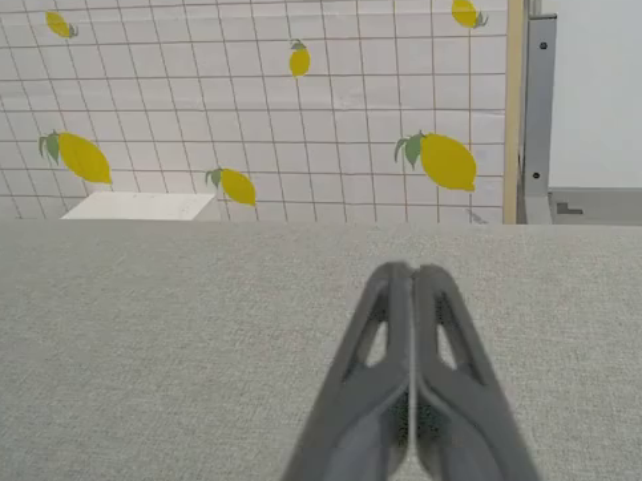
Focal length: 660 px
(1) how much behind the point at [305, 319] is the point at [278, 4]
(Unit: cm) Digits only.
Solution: 49.2
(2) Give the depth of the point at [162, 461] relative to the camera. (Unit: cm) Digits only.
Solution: 28.1
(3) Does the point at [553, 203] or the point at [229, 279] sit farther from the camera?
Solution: point at [553, 203]
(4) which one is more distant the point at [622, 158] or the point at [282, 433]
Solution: point at [622, 158]
